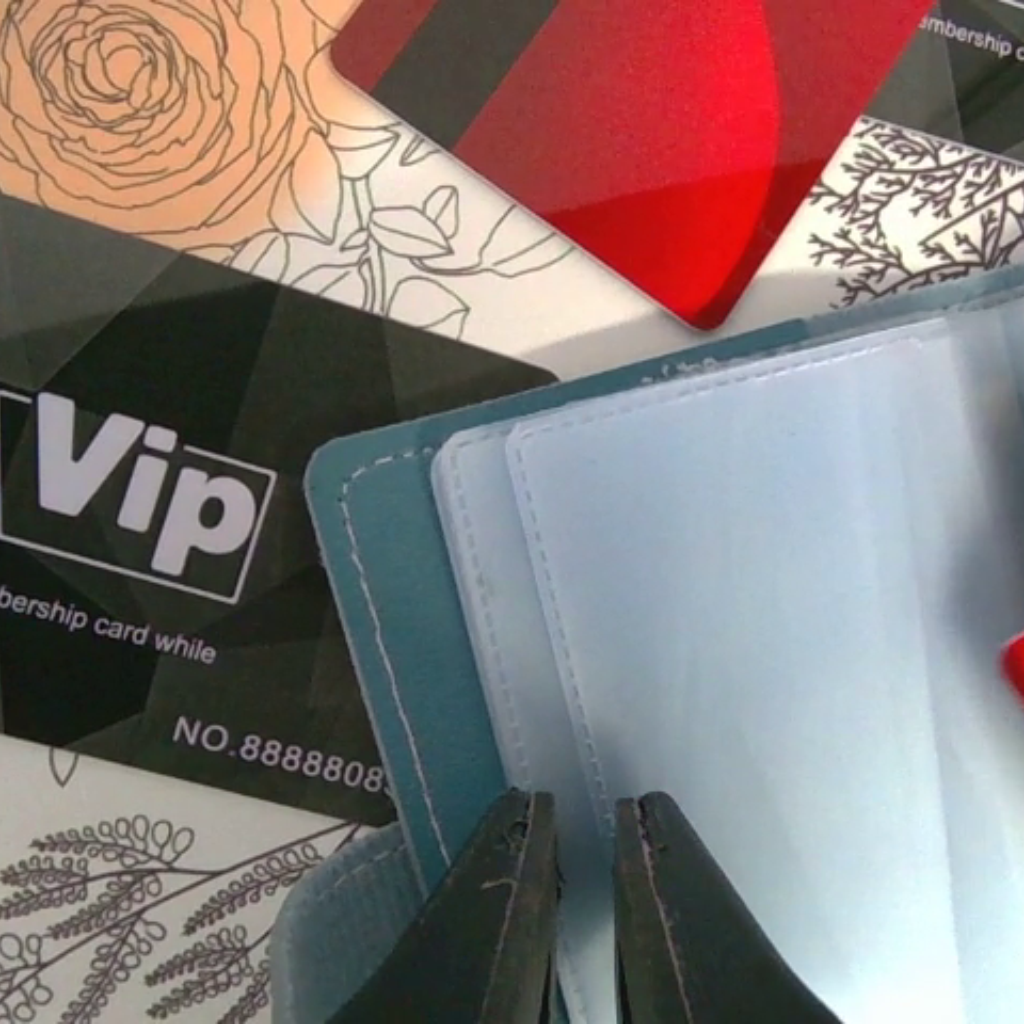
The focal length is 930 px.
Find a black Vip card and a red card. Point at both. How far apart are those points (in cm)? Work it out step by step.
Black Vip card: pixel (103, 389), depth ≈ 9.7 cm
Red card: pixel (649, 118), depth ≈ 10.8 cm
Offset across the image ≈ 6.7 cm
Depth offset = 10.8 - 9.7 = 1.1 cm
Straight-line distance = √(offset across the image² + depth offset²) = √(6.7² + 1.1²) = 6.8 cm
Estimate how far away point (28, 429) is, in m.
0.096
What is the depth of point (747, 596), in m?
0.098
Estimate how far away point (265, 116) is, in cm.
10.1
